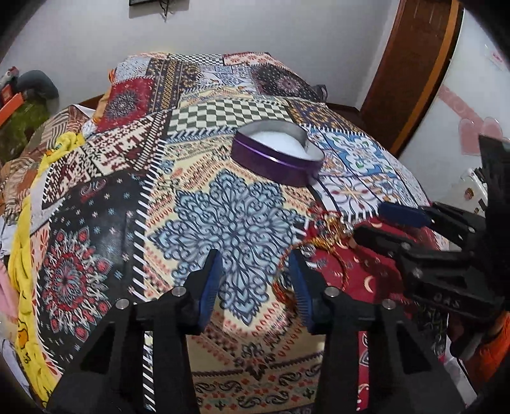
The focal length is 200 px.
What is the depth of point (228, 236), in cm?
16.3
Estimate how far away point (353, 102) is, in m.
1.859
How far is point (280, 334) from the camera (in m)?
0.112
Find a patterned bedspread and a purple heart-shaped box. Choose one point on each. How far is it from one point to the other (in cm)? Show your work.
Patterned bedspread: pixel (155, 191), depth: about 17.1 cm
Purple heart-shaped box: pixel (291, 167), depth: about 18.7 cm
Gap in the image plane: about 13.4 cm
Depth gap = 18.7 - 17.1 = 1.6 cm
Total distance = sqrt(gap in the image plane^2 + depth gap^2) = sqrt(13.4^2 + 1.6^2) = 13.5 cm
